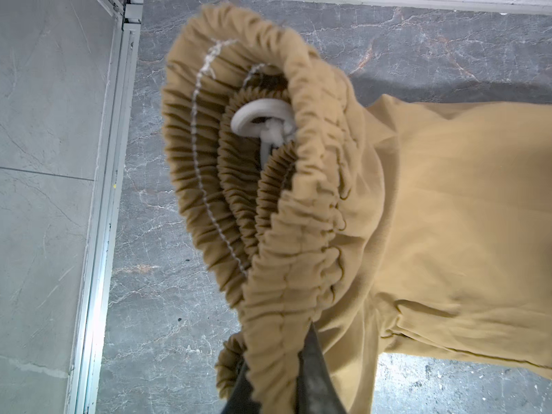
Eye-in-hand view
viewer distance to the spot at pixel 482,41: 11.8 in
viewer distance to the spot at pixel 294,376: 2.6 in
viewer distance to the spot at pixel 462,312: 11.0 in
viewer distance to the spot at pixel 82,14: 13.5 in
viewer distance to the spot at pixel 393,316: 10.9 in
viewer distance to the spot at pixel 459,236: 10.8 in
